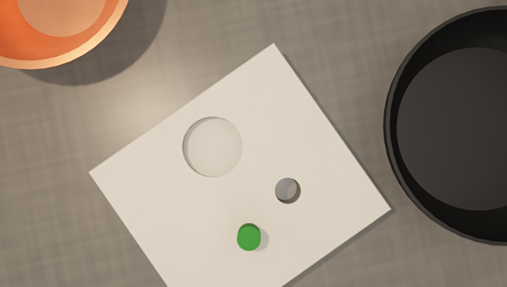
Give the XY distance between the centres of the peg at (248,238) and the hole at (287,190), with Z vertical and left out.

28 millimeters

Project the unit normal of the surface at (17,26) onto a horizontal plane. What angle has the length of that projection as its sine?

62°

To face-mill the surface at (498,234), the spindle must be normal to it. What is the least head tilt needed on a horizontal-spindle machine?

16°

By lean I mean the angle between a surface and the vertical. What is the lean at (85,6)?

90°

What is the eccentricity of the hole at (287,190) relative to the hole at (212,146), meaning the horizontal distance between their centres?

43 millimeters

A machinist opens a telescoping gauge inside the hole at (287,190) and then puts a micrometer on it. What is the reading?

13 millimeters

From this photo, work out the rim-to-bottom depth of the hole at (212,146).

7 millimeters

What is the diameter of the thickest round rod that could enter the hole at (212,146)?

30 millimeters

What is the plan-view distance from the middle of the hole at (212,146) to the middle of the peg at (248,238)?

46 millimeters

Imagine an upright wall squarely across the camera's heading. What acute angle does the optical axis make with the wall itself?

2°

